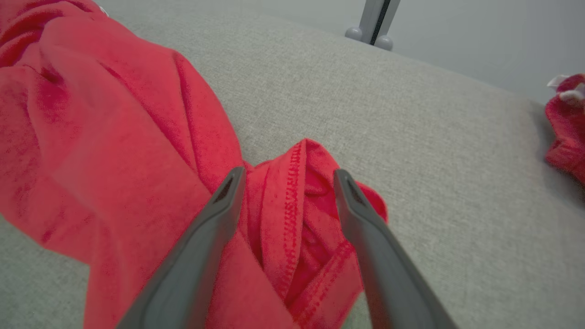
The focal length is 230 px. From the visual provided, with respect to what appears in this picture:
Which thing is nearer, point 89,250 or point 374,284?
point 374,284

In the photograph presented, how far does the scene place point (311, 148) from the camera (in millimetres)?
130

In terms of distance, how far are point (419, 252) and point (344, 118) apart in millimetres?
104

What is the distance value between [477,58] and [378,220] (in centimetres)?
54.9

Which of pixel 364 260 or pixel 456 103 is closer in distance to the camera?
pixel 364 260

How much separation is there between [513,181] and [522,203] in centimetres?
1.7

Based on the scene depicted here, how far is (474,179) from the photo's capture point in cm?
15.3

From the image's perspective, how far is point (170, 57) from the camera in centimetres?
14.4

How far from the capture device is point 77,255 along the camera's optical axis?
0.376 feet

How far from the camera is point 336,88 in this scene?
0.197m

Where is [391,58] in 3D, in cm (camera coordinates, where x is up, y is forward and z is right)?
(11.3, 24.2, 11.0)

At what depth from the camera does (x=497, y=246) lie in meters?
0.129

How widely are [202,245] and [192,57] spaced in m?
0.199

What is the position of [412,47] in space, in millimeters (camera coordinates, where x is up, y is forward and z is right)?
(248, 476, 263)

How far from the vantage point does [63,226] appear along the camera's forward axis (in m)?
0.119

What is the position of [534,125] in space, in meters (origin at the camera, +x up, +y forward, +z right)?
(0.033, 0.192, 0.221)

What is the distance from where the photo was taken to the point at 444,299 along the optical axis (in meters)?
0.111

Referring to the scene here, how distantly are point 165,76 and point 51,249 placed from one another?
0.115 meters

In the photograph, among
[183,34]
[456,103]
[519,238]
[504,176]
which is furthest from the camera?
[183,34]

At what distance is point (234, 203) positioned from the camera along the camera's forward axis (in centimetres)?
8.6

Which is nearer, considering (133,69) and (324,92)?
(133,69)

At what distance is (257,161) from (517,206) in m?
0.177

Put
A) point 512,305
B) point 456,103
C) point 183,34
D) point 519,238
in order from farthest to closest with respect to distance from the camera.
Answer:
point 183,34 → point 456,103 → point 519,238 → point 512,305
